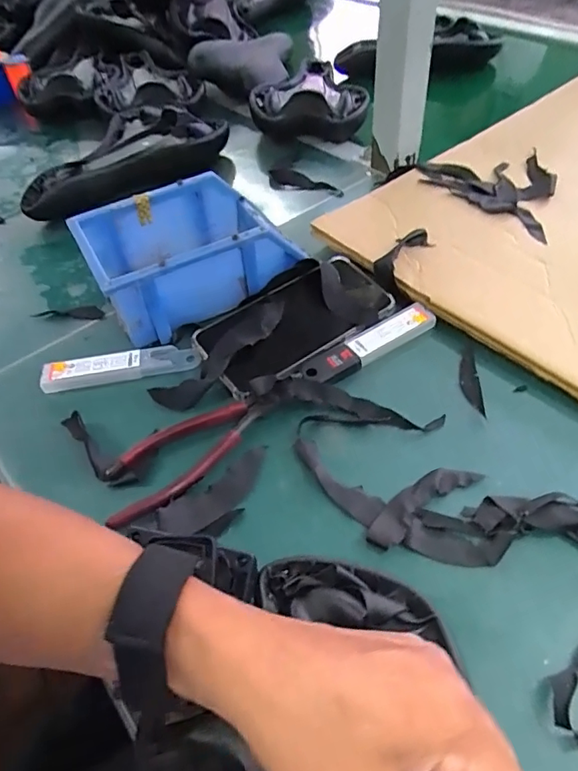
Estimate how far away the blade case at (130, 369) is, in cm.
43.6
